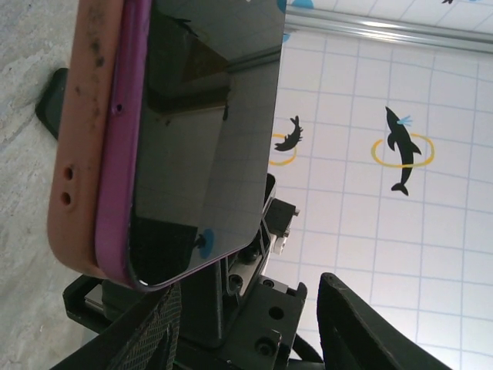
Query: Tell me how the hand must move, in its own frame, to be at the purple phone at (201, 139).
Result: left by 12 millimeters; up by 51 millimeters; back by 3 millimeters
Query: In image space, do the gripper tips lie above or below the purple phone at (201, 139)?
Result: below
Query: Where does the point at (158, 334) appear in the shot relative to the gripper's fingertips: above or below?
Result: below
